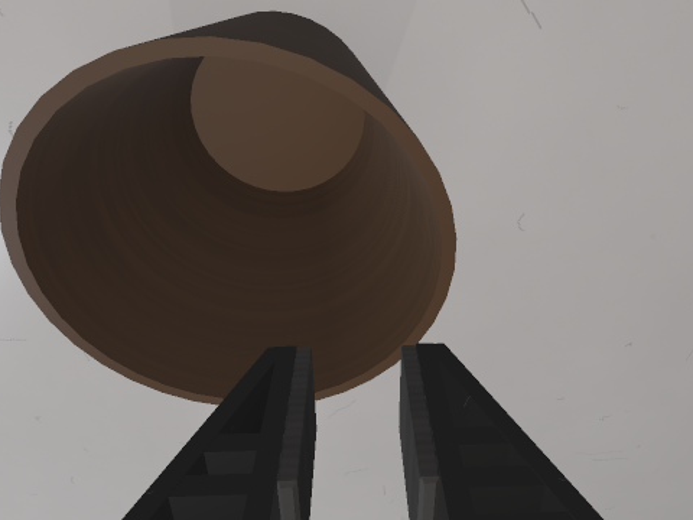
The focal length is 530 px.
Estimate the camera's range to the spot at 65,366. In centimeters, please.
25.7 cm
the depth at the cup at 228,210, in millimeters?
183 mm
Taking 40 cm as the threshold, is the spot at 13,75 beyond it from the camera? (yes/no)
no
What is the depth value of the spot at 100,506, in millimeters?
328 mm
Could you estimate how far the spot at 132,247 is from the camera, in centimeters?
14.5 cm
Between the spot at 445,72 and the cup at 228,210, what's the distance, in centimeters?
8.6 cm
